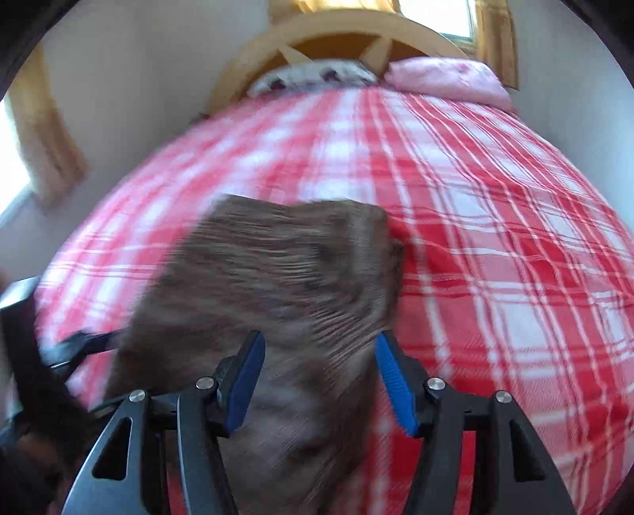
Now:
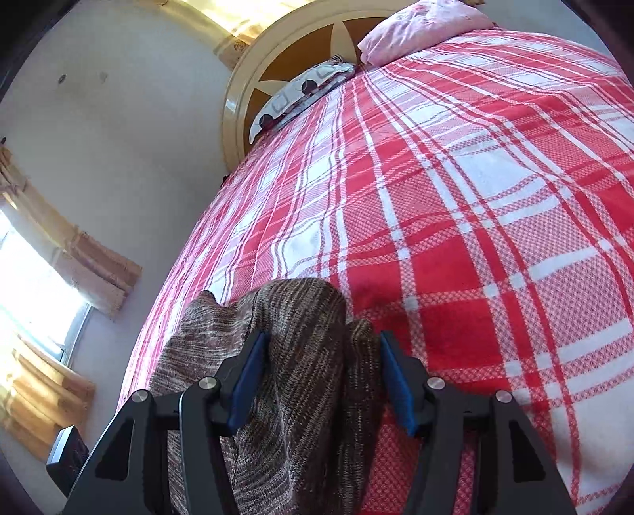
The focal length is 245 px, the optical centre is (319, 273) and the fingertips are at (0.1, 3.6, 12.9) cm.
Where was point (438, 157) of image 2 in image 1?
[438, 184]
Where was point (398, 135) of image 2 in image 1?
[412, 158]
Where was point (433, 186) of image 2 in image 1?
[432, 197]
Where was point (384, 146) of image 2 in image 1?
[401, 160]
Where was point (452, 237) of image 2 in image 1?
[439, 223]
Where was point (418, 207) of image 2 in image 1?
[422, 203]
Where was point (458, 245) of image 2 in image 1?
[442, 227]
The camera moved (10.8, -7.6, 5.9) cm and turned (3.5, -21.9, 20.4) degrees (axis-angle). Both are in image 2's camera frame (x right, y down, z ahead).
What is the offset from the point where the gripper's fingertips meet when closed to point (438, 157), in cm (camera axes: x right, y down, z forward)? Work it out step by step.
Same point in image 1: (438, 184)
Lens distortion: large, but it mostly cancels out here
Corrected for the turn = (438, 184) rotated by (-3.5, 21.9, -20.4) degrees = (526, 114)
Disparity in x = 526 - 438 = 88 px
Pixels from centre = 526 - 319 = 207 px
Depth = (focal length * move right - pixels from centre * move ahead) / disparity = (245 * 10.8 - 207 * 5.9) / 88 = (2646 - 1221.3) / 88 = 1424.7 / 88 = 16.2 cm
Right of the camera: about 9.5 cm
Down from the camera: about -9.3 cm
From the fingertips = (right, down, depth) - fingertips = (9.5, -9.3, 16.2) - (0.1, 3.6, 12.9) = (9.4, -12.9, 3.3) cm
Would closing now pinch that exact spot? no
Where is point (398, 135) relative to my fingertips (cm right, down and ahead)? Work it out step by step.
Same point in image 1: (412, 158)
Lens distortion: large, but it mostly cancels out here
Corrected for the turn = (412, 158) rotated by (-3.5, 21.9, -20.4) degrees = (477, 106)
Disparity in x = 477 - 398 = 79 px
Pixels from centre = 477 - 319 = 158 px
Depth = (focal length * move right - pixels from centre * move ahead) / disparity = (245 * 10.8 - 158 * 5.9) / 79 = (2646 - 932.2) / 79 = 1713.8 / 79 = 21.7 cm
Right of the camera: about 8.4 cm
Down from the camera: about -14.4 cm
From the fingertips = (right, down, depth) - fingertips = (8.4, -14.4, 21.7) - (0.1, 3.6, 12.9) = (8.3, -18.0, 8.8) cm
Would closing now pinch that exact spot? no
